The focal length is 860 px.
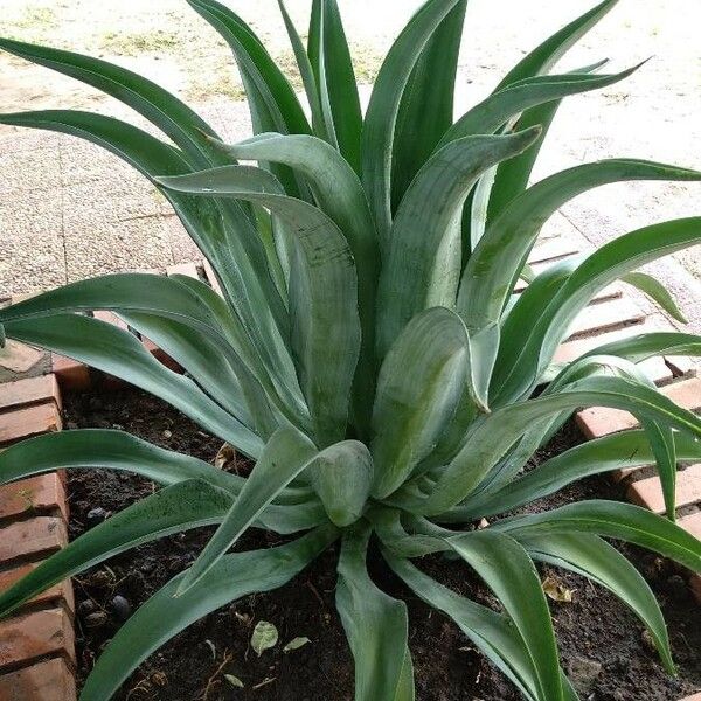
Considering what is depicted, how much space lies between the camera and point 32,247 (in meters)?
2.25

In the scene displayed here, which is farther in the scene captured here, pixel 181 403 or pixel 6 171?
pixel 6 171

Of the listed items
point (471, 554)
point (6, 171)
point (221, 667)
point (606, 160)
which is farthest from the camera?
point (6, 171)

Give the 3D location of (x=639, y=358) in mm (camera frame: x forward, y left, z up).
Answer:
(1208, -406, -11)

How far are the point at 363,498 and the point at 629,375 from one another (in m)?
0.37

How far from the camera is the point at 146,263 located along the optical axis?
2145mm

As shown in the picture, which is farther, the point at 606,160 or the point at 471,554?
the point at 471,554

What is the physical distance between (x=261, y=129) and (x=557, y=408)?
1.60 ft

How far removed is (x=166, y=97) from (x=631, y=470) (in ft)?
3.10

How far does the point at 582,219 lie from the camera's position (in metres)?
2.34

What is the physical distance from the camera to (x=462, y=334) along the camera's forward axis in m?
0.79

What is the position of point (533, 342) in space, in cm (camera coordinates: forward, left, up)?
(108, -23, 1)

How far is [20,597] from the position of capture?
0.93 metres

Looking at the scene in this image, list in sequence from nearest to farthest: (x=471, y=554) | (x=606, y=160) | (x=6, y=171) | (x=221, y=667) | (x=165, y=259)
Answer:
1. (x=606, y=160)
2. (x=471, y=554)
3. (x=221, y=667)
4. (x=165, y=259)
5. (x=6, y=171)

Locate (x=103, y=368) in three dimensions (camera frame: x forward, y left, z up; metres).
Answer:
(1.18, 0.34, -0.02)

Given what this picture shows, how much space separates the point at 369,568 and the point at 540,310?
48 cm

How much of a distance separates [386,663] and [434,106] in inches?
25.4

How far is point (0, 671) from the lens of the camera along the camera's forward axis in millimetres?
1169

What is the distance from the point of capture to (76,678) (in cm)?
120

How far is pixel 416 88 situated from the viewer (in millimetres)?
1009

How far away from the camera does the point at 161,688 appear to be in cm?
120

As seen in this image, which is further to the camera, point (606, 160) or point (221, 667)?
point (221, 667)

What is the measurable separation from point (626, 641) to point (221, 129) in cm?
202
